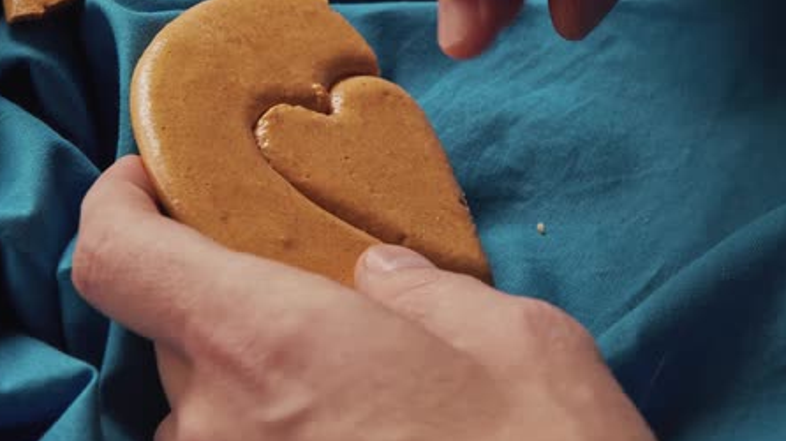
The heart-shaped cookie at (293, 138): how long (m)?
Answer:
0.095 m.
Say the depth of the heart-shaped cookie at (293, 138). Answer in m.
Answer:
0.392 m.
